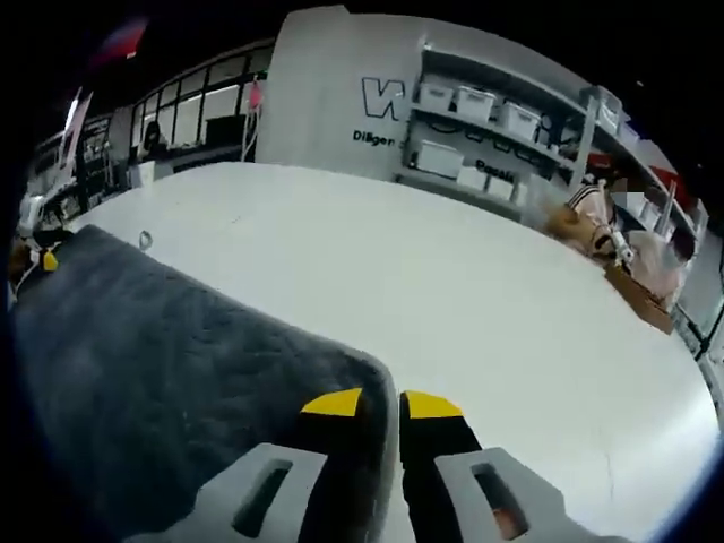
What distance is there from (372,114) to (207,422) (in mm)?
2636

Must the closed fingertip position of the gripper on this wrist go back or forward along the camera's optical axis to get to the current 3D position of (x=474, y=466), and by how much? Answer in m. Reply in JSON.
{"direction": "back", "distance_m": 0.078}

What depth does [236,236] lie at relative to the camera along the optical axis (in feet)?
0.91

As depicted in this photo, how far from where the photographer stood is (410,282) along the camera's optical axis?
258 millimetres

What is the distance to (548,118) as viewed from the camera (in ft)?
5.05

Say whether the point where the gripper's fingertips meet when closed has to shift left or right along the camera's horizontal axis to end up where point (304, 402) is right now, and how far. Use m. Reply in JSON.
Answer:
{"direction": "left", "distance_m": 0.051}

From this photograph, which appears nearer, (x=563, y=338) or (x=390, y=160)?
(x=563, y=338)

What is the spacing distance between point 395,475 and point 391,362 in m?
0.08

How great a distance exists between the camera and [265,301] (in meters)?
0.19

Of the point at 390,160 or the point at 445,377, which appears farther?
the point at 390,160

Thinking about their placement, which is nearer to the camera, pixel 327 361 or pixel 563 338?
pixel 327 361

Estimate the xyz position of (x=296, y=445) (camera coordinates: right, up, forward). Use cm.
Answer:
(-2.5, -5.3, 6.2)

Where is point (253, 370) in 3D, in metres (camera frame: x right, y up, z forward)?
(-0.075, -0.056, 0.130)

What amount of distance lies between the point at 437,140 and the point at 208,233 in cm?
236.6

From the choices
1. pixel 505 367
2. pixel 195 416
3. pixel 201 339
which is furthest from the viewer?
pixel 505 367

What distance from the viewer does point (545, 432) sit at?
11.8 cm

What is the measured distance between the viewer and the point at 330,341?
16.7 centimetres

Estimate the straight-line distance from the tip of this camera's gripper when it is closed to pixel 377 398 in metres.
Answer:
0.02

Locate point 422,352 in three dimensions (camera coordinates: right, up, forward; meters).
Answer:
(0.037, -0.055, 0.176)

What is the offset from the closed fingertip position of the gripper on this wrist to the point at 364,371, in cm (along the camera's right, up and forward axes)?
(-1.7, -0.3, 1.9)

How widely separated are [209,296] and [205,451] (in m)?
0.14

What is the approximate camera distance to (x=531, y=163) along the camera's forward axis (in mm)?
1860

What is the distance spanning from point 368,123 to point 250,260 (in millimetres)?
2449

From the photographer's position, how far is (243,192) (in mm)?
445

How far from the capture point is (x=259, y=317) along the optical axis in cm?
17.0

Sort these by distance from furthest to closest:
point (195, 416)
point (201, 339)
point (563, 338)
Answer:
point (563, 338) → point (201, 339) → point (195, 416)

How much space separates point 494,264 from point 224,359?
0.38 meters
